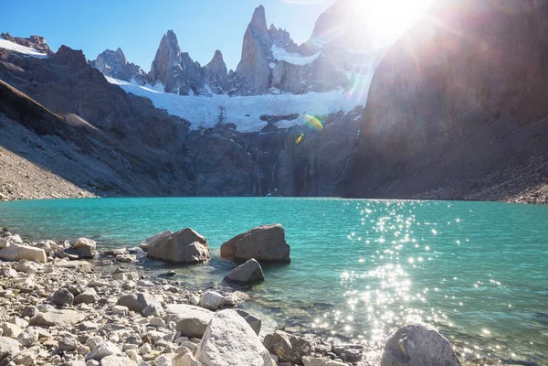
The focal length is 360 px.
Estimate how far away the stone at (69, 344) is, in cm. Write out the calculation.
Opposite edges: (58, 344), (78, 344)
Physical span ~ 36.9 cm
Apparent span = 78 - 58 = 20 px
Depth = focal length * physical span / apparent span = 360 * 36.9 / 20 = 664.2 cm
